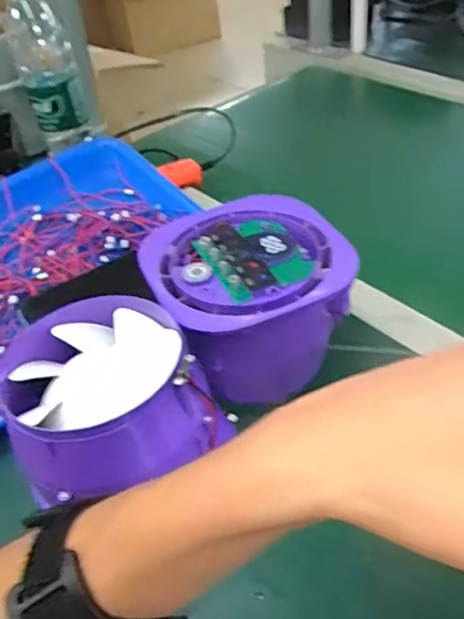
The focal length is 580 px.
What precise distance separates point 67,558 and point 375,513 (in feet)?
0.389

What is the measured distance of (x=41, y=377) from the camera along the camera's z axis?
14.74 inches

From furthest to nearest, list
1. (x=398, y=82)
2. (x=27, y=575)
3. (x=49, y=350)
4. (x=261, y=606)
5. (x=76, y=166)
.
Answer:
(x=398, y=82) > (x=76, y=166) > (x=49, y=350) > (x=261, y=606) > (x=27, y=575)

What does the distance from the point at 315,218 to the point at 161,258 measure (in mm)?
122

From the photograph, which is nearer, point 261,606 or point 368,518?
point 368,518

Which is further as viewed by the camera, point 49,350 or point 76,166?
point 76,166

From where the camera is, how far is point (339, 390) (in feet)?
0.643

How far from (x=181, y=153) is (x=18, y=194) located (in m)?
0.498

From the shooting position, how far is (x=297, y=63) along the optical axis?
1.081m

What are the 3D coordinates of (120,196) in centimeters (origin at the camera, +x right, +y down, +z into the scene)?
(-11.6, -11.8, 61.7)

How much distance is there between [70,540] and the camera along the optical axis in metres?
0.219

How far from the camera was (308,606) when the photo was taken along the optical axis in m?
0.328

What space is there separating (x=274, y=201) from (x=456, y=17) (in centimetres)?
73.4

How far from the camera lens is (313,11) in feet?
3.104

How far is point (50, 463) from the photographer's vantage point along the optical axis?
330 mm

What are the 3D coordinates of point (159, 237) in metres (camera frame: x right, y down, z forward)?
(-0.054, -0.054, 0.440)

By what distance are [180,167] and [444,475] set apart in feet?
1.913

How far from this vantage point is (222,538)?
18.9cm

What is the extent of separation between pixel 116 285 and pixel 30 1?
332 mm

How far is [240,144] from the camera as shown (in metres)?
1.042

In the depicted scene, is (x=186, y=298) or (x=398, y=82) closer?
(x=186, y=298)

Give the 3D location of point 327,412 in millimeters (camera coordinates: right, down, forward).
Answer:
(31, 33, 189)

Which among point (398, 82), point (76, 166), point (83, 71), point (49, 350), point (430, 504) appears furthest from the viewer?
point (398, 82)
